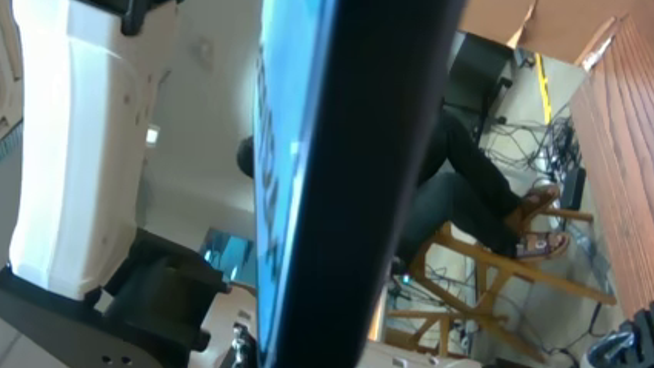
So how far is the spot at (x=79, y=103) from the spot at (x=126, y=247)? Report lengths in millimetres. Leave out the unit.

136

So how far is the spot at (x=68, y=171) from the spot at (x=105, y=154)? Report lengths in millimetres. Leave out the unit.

24

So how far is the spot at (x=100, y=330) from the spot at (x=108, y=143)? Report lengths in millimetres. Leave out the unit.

124

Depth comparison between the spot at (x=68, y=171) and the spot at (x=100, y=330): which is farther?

spot at (x=100, y=330)

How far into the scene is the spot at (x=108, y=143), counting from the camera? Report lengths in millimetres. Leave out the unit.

240

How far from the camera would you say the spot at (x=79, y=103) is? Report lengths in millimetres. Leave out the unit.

226

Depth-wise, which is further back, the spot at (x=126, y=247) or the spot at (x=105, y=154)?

spot at (x=126, y=247)

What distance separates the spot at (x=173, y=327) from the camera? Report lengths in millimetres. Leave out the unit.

320

